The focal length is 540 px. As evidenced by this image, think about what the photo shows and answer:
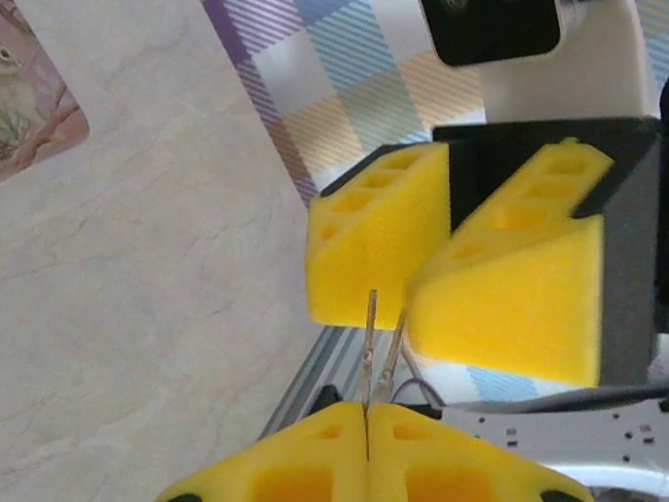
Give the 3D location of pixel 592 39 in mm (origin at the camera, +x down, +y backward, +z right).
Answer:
(-59, -146, 72)

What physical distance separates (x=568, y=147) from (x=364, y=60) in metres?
0.579

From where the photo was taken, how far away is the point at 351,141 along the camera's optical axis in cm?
72.3

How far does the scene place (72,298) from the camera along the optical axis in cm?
39.2

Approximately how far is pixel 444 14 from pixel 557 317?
4.01 inches

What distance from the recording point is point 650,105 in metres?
0.147

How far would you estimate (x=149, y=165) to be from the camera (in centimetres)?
48.9

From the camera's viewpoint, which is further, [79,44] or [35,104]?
[79,44]

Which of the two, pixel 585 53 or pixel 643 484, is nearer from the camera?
pixel 585 53

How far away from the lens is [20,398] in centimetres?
34.4

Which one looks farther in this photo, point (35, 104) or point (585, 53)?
point (35, 104)

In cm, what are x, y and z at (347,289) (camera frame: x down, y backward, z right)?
(0.9, -12.5, 0.3)

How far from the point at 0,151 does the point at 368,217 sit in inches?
9.45

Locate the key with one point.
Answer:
[369, 358]

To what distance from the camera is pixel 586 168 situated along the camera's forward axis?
11.8cm

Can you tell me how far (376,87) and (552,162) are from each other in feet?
1.925

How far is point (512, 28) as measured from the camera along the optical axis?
148 mm

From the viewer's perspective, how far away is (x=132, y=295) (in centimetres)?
43.6
